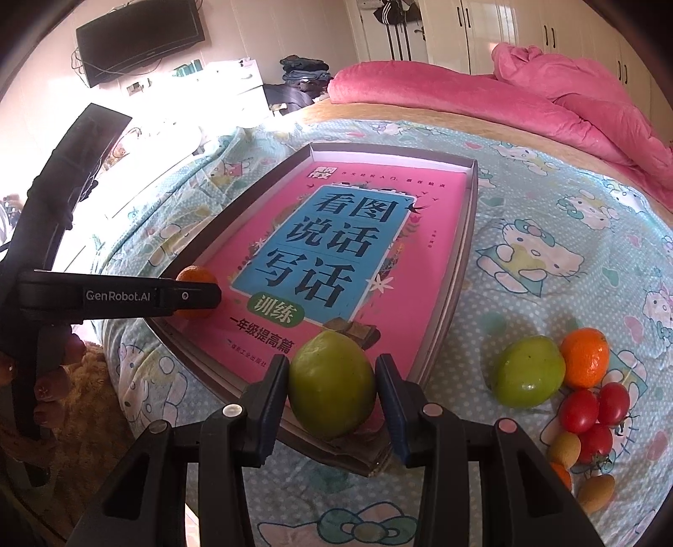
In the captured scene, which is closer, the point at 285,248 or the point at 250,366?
the point at 250,366

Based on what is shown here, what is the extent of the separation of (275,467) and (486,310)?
0.560ft

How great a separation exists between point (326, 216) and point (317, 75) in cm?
209.1

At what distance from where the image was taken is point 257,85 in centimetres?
108.9

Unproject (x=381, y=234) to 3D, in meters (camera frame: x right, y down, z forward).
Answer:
(0.041, -0.052, 0.214)

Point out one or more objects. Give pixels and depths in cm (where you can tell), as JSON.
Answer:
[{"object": "smooth green fruit", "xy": [332, 383], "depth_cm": 9.4}, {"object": "wall-mounted television", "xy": [140, 40]}, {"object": "rumpled pink quilt", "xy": [547, 100]}]

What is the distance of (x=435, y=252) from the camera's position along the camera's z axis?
0.626 ft

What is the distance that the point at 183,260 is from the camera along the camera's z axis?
0.214 metres

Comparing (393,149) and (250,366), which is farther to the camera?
(393,149)

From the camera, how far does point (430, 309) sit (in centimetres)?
16.3

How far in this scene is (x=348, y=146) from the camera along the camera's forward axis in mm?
296

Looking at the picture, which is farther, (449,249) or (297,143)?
(297,143)

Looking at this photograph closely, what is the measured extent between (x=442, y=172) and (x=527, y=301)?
0.176m

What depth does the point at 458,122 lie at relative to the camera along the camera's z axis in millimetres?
409

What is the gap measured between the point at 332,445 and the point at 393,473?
0.140 feet

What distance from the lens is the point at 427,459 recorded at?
6.0 centimetres

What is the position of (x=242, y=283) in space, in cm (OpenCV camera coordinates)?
(-7.8, -0.9, 21.0)

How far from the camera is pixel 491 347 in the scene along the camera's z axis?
14.3 centimetres
